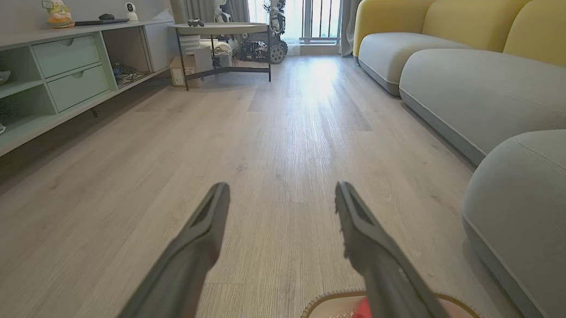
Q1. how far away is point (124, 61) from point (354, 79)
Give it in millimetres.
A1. ~1878 mm.

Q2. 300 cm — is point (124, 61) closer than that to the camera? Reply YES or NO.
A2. YES.

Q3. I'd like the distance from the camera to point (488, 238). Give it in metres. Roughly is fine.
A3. ~0.56 m.

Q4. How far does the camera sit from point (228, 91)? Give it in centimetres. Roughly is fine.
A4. ~218 cm.

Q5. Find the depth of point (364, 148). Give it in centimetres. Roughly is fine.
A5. ~124 cm.

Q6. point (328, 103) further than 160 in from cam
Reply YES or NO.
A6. NO.

